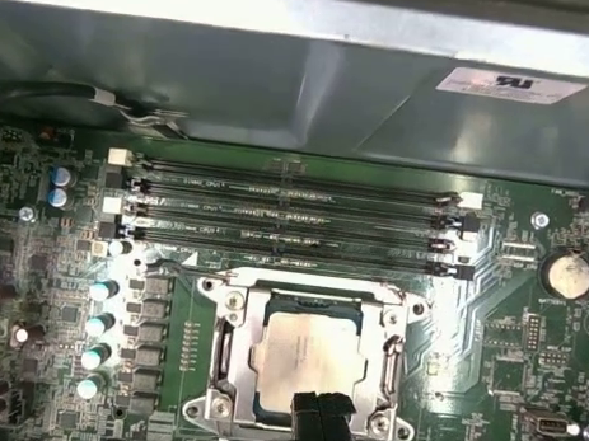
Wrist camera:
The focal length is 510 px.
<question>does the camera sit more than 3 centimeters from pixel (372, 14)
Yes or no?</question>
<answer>yes</answer>
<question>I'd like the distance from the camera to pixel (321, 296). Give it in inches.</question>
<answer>around 8.7 inches</answer>
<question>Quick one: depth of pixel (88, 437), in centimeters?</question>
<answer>around 21.7 centimeters</answer>
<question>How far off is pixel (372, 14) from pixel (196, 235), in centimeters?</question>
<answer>around 15.9 centimeters</answer>
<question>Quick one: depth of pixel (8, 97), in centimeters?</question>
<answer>around 15.9 centimeters</answer>
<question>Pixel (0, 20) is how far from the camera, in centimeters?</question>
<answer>around 12.2 centimeters</answer>
